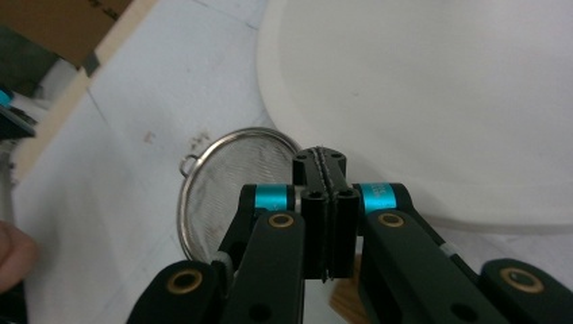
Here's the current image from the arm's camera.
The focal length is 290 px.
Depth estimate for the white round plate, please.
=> 10.2 cm
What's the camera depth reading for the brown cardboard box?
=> 140.0 cm
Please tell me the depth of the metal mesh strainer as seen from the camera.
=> 14.3 cm
